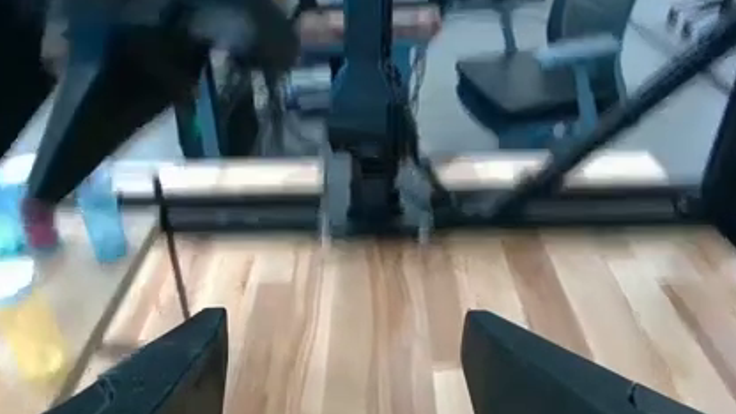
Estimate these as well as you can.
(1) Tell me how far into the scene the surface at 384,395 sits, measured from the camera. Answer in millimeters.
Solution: approximately 446 mm
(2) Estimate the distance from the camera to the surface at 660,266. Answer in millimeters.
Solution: approximately 587 mm
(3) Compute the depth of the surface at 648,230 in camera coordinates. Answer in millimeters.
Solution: approximately 640 mm
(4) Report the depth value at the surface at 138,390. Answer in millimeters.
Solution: approximately 68 mm
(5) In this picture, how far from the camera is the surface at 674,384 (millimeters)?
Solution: approximately 457 mm
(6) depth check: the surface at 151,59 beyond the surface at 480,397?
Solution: yes
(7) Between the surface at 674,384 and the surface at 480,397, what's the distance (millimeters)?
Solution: approximately 430 mm
